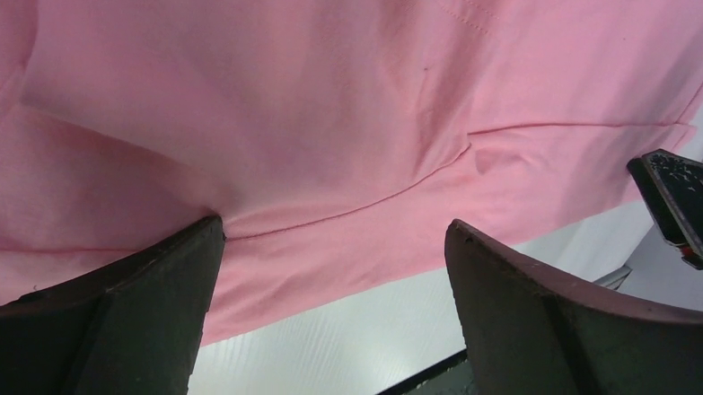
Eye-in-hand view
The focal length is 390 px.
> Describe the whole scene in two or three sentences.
A wrinkled pink cloth with a stitched seam along its edge lies on a white surface. Two dark gripper fingers reach in from the bottom of the view. Part of another black object is visible at the right edge.
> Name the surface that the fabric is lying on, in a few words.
a white surface
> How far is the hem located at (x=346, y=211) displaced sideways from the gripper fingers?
0.8 centimetres to the right
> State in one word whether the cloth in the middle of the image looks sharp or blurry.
Blurry
